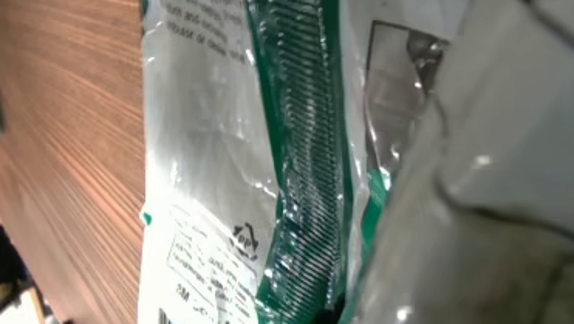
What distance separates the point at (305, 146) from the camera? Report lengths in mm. 87
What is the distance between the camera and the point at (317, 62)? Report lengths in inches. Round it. 3
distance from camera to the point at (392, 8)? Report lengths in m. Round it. 0.07
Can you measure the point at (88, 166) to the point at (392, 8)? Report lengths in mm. 211
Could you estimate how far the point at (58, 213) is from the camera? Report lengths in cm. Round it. 36
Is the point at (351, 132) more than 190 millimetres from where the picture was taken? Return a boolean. false
